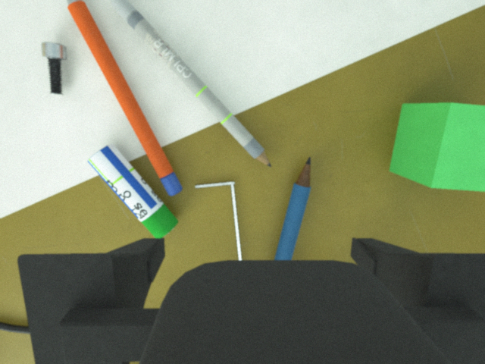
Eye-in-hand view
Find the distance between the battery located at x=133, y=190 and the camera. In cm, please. 18.6 cm.
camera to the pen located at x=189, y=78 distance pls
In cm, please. 18.0 cm.
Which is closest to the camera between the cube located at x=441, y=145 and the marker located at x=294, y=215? The cube.
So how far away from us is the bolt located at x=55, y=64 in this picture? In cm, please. 17.5 cm.
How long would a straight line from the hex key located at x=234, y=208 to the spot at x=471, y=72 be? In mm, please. 176 mm.
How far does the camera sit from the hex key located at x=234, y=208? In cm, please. 20.7 cm.
